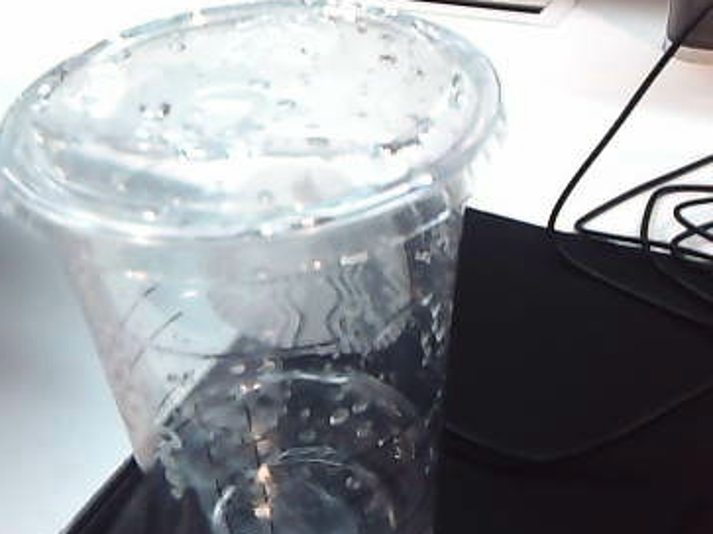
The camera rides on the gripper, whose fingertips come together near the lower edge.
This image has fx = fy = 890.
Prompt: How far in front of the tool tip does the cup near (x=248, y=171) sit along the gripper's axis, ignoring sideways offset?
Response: about 6.3 cm

